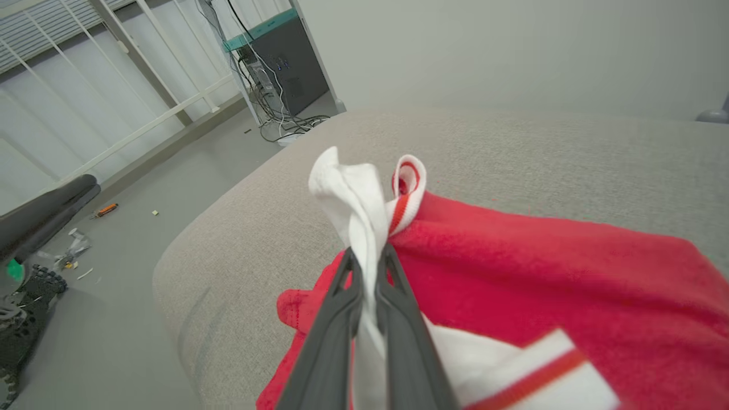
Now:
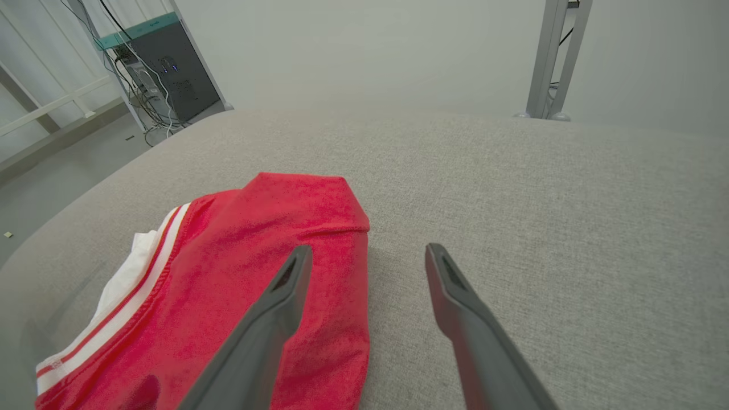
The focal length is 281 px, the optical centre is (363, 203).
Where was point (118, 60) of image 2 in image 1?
[241, 60]
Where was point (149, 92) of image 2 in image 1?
[265, 89]
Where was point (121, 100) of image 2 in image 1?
[240, 96]
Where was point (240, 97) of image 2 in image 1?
[350, 92]
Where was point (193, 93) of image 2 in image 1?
[301, 89]
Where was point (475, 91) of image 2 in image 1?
[648, 82]
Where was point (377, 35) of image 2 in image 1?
[519, 18]
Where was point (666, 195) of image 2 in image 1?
out of view
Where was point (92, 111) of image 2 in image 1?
[217, 107]
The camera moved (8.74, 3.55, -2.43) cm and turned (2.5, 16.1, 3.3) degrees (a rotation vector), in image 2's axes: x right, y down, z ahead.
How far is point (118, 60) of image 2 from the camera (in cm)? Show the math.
Same point in image 1: (241, 60)
Lens distortion: too large to triangulate
Estimated depth ≈ 120.3 cm
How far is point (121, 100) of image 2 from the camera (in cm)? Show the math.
Same point in image 1: (240, 96)
Lens distortion: too large to triangulate
Estimated depth ≈ 167.3 cm
